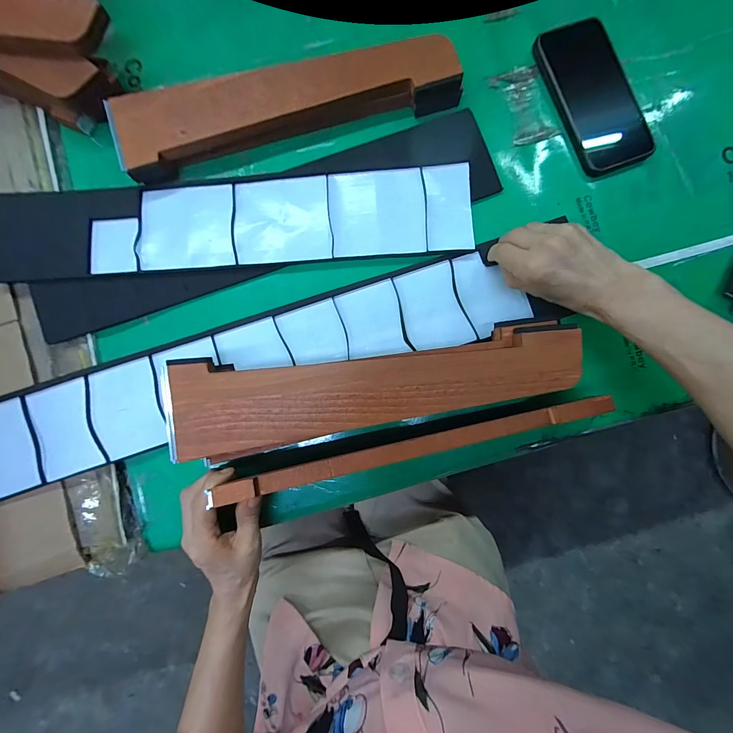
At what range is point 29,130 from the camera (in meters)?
0.376

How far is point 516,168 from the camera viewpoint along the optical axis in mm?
356

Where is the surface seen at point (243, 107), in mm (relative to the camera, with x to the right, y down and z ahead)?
(-121, -256, 331)

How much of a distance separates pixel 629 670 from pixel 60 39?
1707mm

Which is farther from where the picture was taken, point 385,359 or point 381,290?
point 381,290

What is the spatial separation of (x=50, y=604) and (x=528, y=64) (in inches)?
63.48

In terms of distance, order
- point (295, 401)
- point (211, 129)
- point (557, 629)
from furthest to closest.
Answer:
point (557, 629), point (211, 129), point (295, 401)

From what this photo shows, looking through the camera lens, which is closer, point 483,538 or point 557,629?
point 483,538

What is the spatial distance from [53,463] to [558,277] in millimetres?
499

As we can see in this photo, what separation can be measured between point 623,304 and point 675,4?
15.80 inches

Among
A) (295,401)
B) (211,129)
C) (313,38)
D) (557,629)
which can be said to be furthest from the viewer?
(557,629)

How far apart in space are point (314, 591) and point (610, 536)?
3.282ft

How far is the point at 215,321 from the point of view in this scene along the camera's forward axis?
346 millimetres

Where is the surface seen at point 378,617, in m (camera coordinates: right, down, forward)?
(0.013, 0.262, 0.350)

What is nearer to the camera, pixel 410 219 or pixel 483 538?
pixel 410 219

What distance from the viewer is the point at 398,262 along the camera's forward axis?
0.351 m

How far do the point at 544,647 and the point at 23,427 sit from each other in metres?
1.275

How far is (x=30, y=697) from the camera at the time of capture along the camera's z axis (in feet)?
3.196

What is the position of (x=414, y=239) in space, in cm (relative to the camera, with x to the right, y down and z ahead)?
(5.0, -13.2, 34.8)

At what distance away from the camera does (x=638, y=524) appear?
1.012 meters

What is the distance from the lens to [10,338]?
341 millimetres

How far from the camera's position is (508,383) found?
283 mm

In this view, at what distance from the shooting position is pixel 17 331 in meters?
0.345
